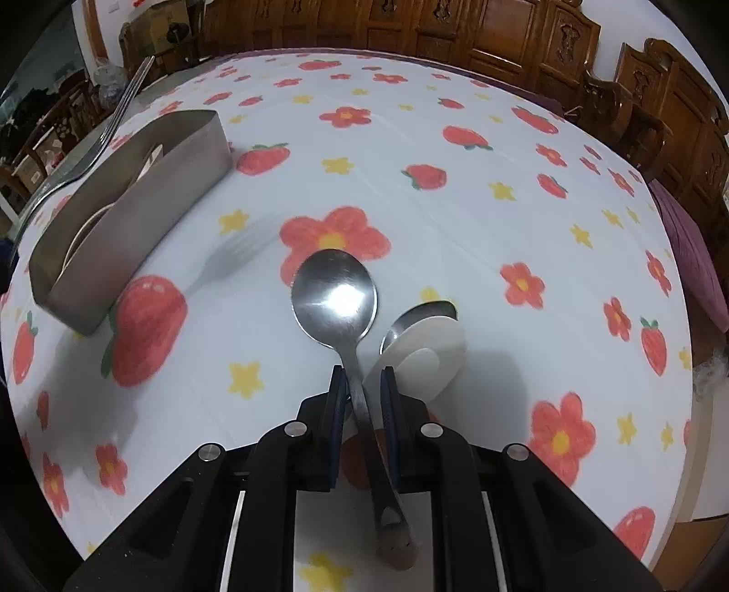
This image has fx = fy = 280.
Please determine whether point (498, 468) is closer to the camera than point (454, 98).
A: No B: Yes
Answer:
B
Please determine whether point (567, 483) is closer to the camera than point (589, 231).
A: No B: Yes
Answer:
B
Please determine whether point (377, 278) is closer to the camera than point (303, 389).
A: Yes B: No
Answer:
B
Estimate the camera's range to point (591, 259).
A: 12.0 cm B: 34.7 cm C: 17.1 cm D: 24.3 cm
Answer:
C
Estimate the real-world distance between point (498, 468) and point (589, 231).
A: 23.6 cm B: 14.2 cm
Answer:
A
